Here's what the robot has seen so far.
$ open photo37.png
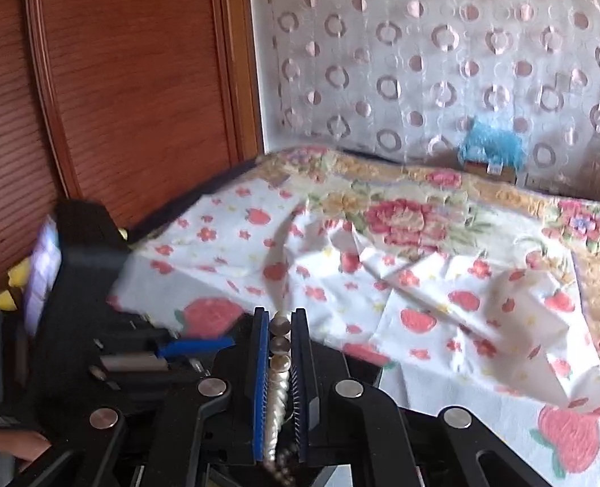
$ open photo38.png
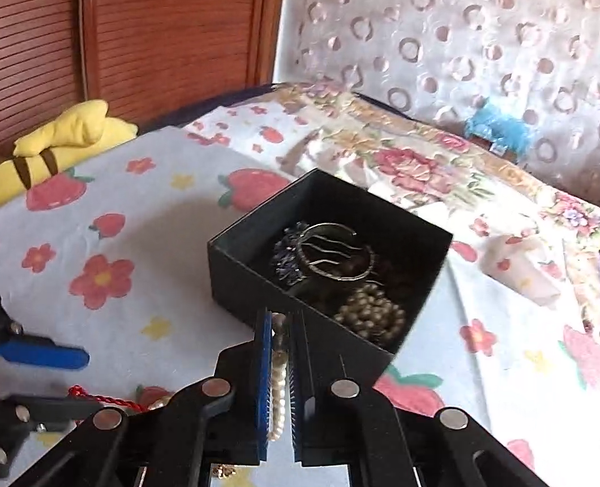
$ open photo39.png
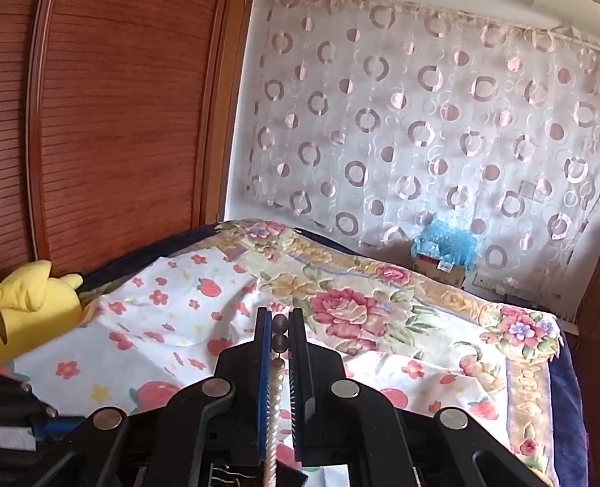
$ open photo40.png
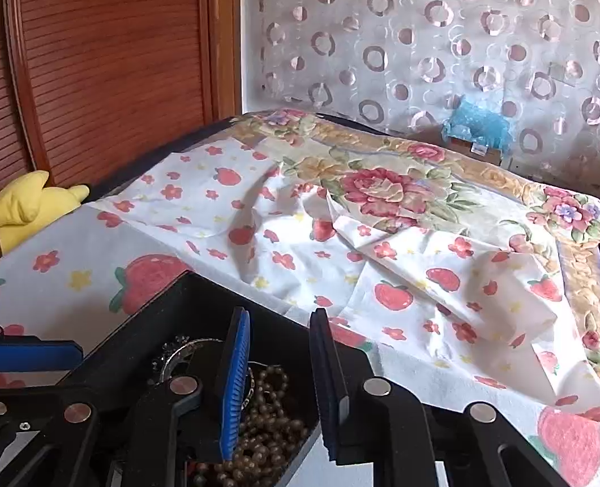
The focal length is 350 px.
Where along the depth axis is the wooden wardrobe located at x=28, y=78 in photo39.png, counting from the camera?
0.58 m
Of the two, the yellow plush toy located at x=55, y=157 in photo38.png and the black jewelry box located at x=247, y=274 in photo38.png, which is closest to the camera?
The black jewelry box
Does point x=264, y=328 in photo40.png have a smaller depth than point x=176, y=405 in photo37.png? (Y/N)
N
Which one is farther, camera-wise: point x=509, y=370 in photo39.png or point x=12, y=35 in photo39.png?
Point x=509, y=370 in photo39.png
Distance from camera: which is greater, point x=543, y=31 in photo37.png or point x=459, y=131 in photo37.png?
Point x=459, y=131 in photo37.png
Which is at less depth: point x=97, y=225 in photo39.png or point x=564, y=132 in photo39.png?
Point x=97, y=225 in photo39.png
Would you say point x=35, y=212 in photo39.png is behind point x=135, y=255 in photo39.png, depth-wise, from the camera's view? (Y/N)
N
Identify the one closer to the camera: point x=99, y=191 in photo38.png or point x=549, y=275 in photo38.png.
Point x=99, y=191 in photo38.png
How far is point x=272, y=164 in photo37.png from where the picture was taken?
1.30 m
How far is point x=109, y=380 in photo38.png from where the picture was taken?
0.18 m
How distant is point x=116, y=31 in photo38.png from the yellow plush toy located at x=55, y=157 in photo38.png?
0.44 m
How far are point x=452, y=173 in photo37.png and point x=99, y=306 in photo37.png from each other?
1.33 m
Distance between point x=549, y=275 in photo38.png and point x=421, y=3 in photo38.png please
1.67 m
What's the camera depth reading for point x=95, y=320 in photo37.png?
0.12 m
